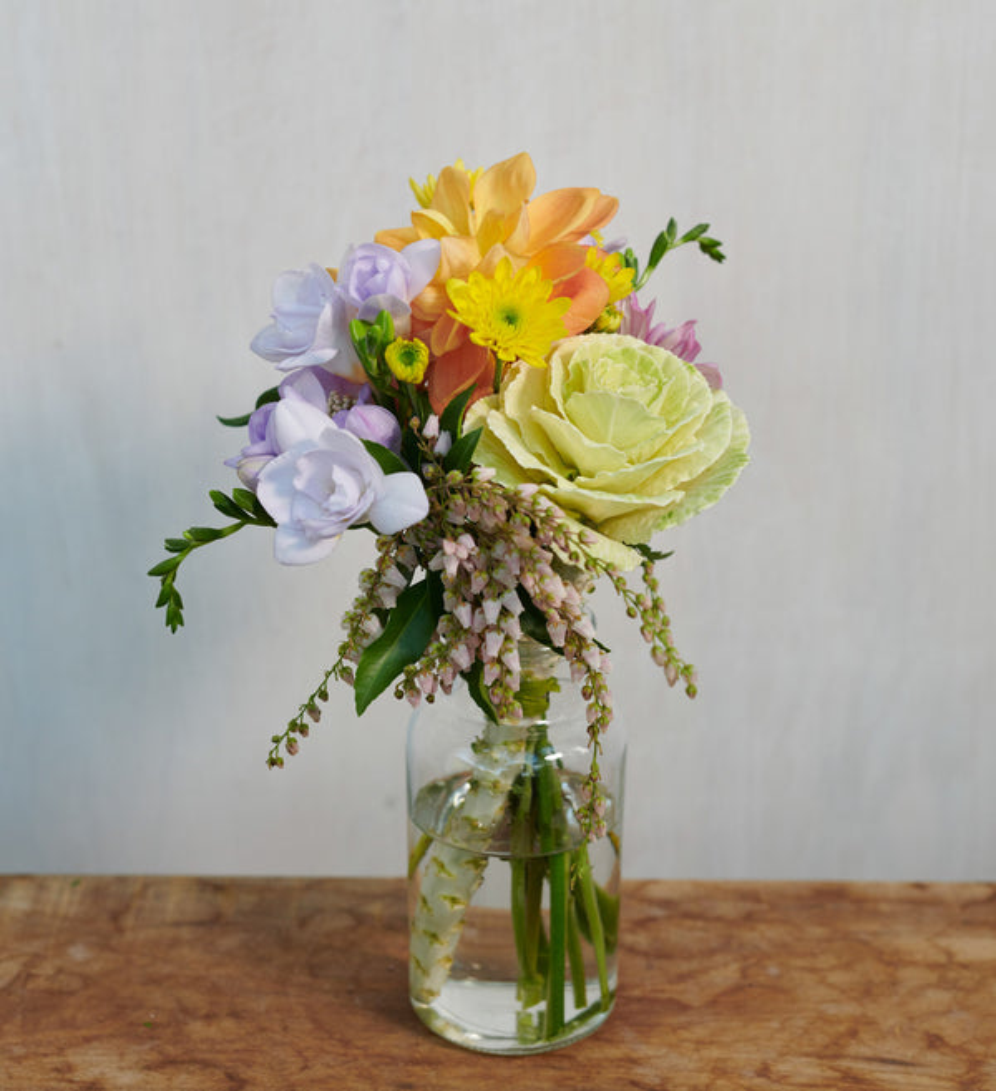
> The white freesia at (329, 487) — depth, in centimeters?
58.3 cm or so.
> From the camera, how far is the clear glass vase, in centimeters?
Roughly 68.1 cm from the viewpoint.
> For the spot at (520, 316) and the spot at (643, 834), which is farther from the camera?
The spot at (643, 834) is the more distant one.
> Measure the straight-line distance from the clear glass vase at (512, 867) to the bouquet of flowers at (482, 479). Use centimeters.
Roughly 17.6 cm.
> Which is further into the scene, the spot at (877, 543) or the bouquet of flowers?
The spot at (877, 543) is deeper.
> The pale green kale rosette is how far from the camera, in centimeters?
About 59.6 cm from the camera.
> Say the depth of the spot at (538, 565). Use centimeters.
It's roughly 58.5 cm from the lens.
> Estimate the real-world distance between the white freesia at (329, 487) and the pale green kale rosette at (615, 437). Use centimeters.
Best guess: 9.9 cm.
